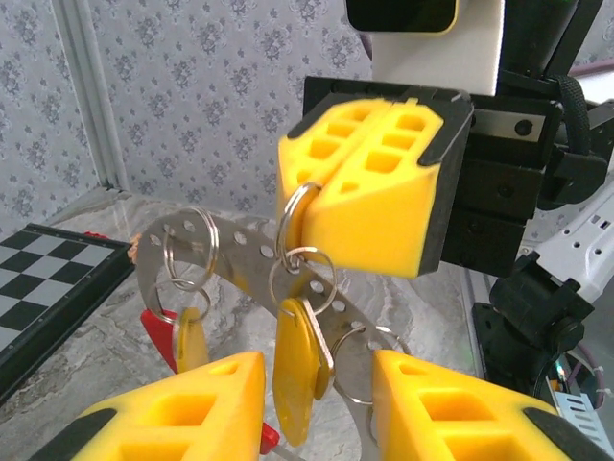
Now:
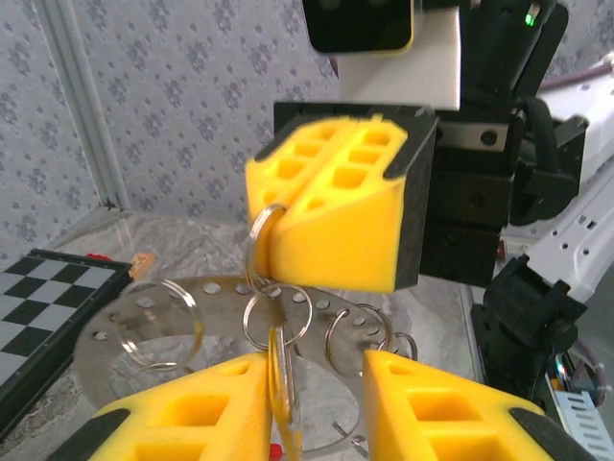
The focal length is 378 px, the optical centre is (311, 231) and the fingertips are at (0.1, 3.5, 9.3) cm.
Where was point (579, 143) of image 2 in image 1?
[612, 128]
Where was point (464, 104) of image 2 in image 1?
[500, 90]
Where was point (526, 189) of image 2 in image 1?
[556, 172]
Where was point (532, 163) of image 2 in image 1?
[564, 145]
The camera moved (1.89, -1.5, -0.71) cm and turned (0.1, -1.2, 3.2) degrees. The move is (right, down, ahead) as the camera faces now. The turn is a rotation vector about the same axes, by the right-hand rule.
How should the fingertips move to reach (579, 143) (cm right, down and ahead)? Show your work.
In image 1: (612, 128)
Lens distortion: small
Without the rotation = (612, 128) rotated by (-0.1, 1.2, -3.2) degrees = (619, 110)
Parallax in x = 619 - 579 = 40 px
Pixels from centre = 619 - 311 = 308 px
Depth = (focal length * move right - pixels from centre * move ahead) / parallax = (378 * 1.89 - 308 * (-0.71)) / 40 = (714.42 - (-218.68)) / 40 = 933.1 / 40 = 23.3 cm
Right of the camera ≈ 16.8 cm
Down from the camera ≈ -5.5 cm
Offset = (right, down, depth) - fingertips = (16.8, -5.5, 23.3) - (0.1, 3.5, 9.3) = (16.7, -9.0, 14.0) cm
Between the fingers? no
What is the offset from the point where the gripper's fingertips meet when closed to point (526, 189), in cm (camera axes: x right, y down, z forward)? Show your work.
In image 1: (556, 172)
Lens distortion: small
Without the rotation = (556, 172) rotated by (-0.1, 1.2, -3.2) degrees = (564, 158)
Parallax in x = 564 - 526 = 38 px
Pixels from centre = 564 - 311 = 253 px
Depth = (focal length * move right - pixels from centre * move ahead) / parallax = (378 * 1.89 - 253 * (-0.71)) / 38 = (714.42 - (-179.63)) / 38 = 894.05 / 38 = 23.5 cm
Right of the camera = (x - centre x) * depth / focal length = (526 - 311) * 23.5 / 378 = 13.4 cm
Down from the camera = (y - centre y) * depth / focal length = (189 - 231) * 23.5 / 378 = -2.6 cm
Offset = (right, down, depth) - fingertips = (13.4, -2.6, 23.5) - (0.1, 3.5, 9.3) = (13.3, -6.1, 14.2) cm
Between the fingers? no
